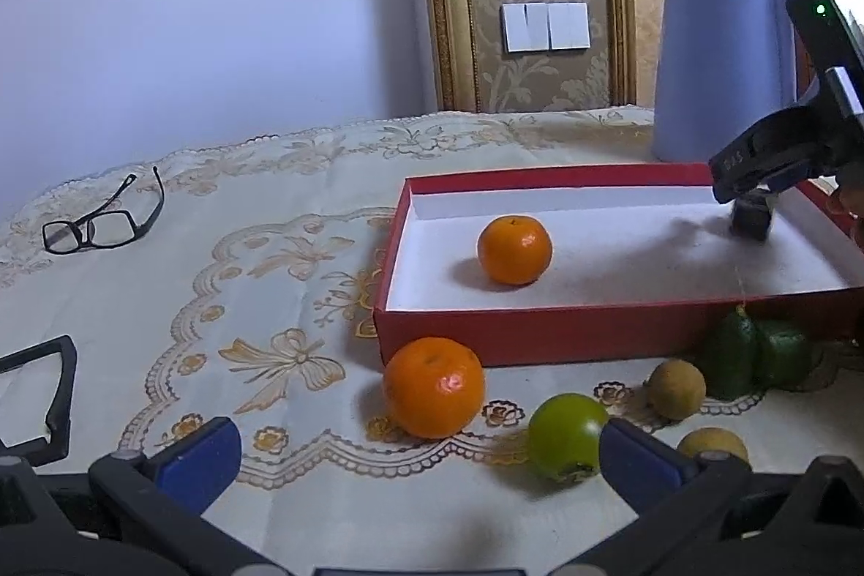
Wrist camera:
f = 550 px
From the image, the width of the orange seen at <434, 383> is estimated at 4.2 cm.
Depth comparison of the green fruit seen at <568, 422> and the red box: the farther is the red box.
From where the picture was taken, the orange seen at <434, 383> is about 21.5 cm away.
